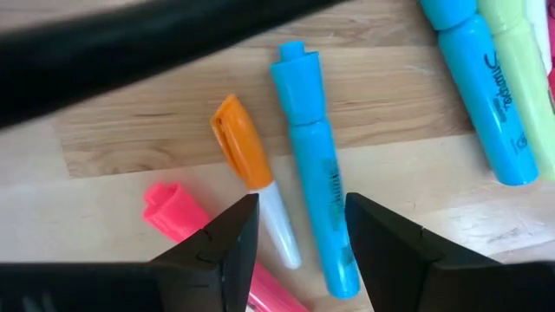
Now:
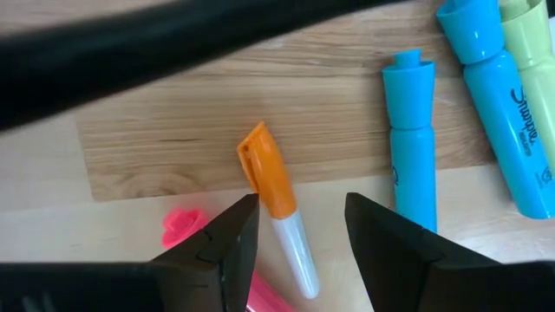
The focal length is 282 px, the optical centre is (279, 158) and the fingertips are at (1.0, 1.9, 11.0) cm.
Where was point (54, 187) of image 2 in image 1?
[29, 165]
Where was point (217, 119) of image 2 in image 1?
[187, 92]
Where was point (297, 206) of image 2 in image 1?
[274, 178]
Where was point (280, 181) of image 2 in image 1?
[255, 154]
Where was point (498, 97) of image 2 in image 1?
[471, 63]
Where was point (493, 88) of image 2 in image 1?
[466, 55]
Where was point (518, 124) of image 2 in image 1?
[492, 90]
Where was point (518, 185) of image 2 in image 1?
[495, 153]
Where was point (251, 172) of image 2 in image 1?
[226, 145]
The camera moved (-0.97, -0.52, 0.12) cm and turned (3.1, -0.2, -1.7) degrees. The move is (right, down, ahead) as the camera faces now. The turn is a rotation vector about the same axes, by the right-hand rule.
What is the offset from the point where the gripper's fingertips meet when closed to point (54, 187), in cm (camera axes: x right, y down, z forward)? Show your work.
Match in image 1: (29, 165)
Lens distortion: small
With the camera's turn undone = (29, 165) rotated by (-3.1, 0.2, 1.7) degrees = (30, 173)
Parallax in x = 30 - 54 = -24 px
Pixels from centre = 30 - 279 = -249 px
Depth = (focal length * move right - pixels from centre * move ahead) / parallax = (282 * (-0.97) - (-249) * 0.12) / (-24) = (-273.54 - (-29.88)) / (-24) = -243.66 / (-24) = 10.2 cm
Right of the camera ~ -8.3 cm
Down from the camera ~ 1.1 cm
Offset = (right, down, depth) - fingertips = (-8.3, 1.1, 10.2) - (1.0, 1.9, 11.0) = (-9.3, -0.8, -0.8) cm
Would closing now pinch that exact spot? no
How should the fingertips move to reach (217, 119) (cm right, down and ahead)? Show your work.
Match in image 1: (187, 92)
Lens distortion: small
With the camera's turn undone = (187, 92) rotated by (-3.1, 0.2, 1.7) degrees = (191, 105)
Parallax in x = 191 - 217 = -26 px
Pixels from centre = 191 - 279 = -88 px
Depth = (focal length * move right - pixels from centre * move ahead) / parallax = (282 * (-0.97) - (-88) * 0.12) / (-26) = (-273.54 - (-10.56)) / (-26) = -262.98 / (-26) = 10.1 cm
Right of the camera = (x - centre x) * depth / focal length = (217 - 279) * 10.1 / 282 = -2.2 cm
Down from the camera = (y - centre y) * depth / focal length = (119 - 158) * 10.1 / 282 = -1.4 cm
Offset = (right, down, depth) - fingertips = (-2.2, -1.4, 10.1) - (1.0, 1.9, 11.0) = (-3.2, -3.3, -0.9) cm
Would closing now pinch that exact spot? no
